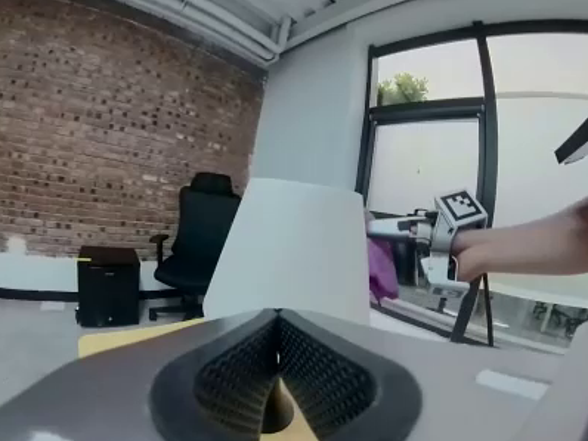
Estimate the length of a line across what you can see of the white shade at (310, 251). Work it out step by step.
Actual size ~ 15.2 cm
Edges: (225, 248), (366, 253)
Size in the image = sqrt((366 - 225)**2 + (253 - 248)**2) = 141 px
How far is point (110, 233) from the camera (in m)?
1.562
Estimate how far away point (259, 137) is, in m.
2.370
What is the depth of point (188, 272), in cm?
141.3
